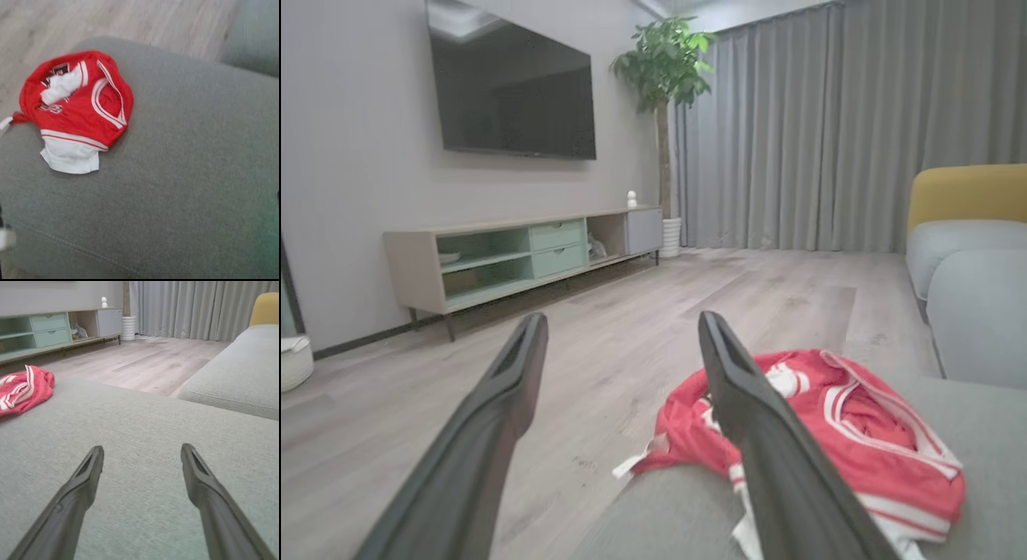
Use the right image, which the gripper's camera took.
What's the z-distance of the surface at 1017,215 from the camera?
2.30 metres.
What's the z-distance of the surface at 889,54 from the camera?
3.22 metres.
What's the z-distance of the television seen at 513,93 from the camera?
2.18 metres.
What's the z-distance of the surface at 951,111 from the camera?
3.11 metres.
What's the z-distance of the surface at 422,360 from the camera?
1.49 metres.
